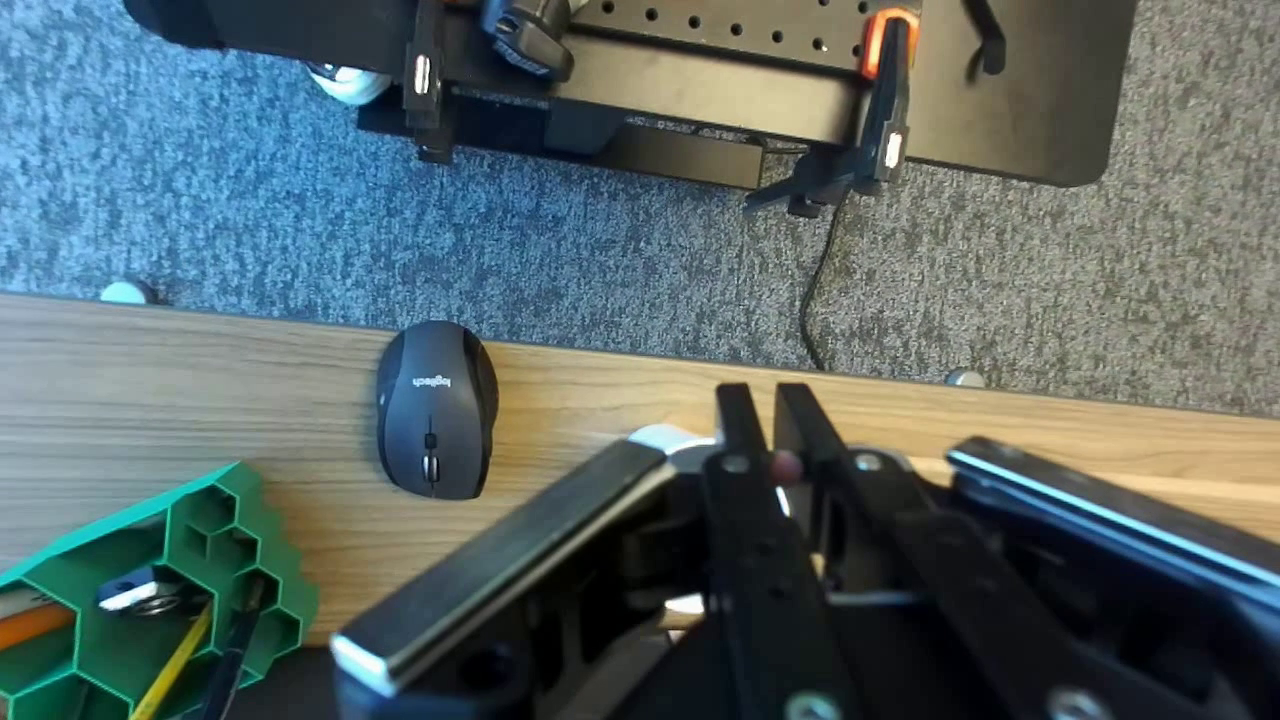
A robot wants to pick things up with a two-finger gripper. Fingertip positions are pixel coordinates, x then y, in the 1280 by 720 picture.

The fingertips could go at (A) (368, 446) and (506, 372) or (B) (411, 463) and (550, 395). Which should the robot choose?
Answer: A

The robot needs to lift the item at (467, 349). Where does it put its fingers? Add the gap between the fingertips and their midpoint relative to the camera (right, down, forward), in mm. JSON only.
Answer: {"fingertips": [[362, 411], [514, 410]], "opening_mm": 86, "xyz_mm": [-116, 30, 429]}

